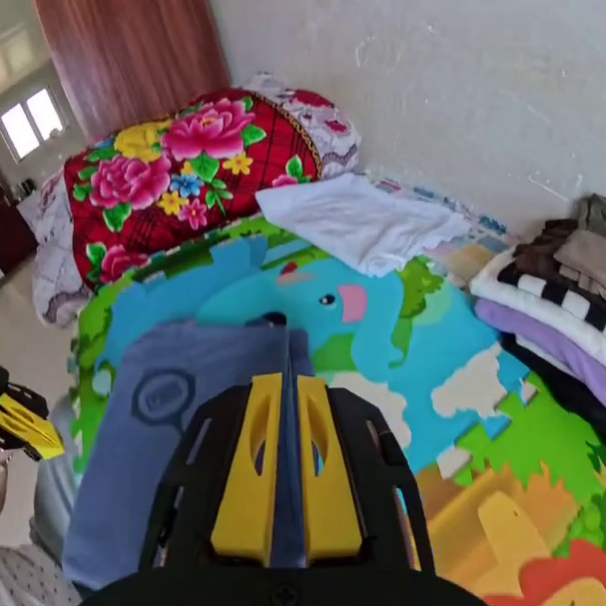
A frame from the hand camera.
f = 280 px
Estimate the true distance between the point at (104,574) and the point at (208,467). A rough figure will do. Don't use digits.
Two hundred seventy-six millimetres.

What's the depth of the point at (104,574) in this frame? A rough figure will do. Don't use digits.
One hundred thirty-nine millimetres.

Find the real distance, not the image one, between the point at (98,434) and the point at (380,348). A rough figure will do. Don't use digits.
Three hundred eighty-five millimetres.

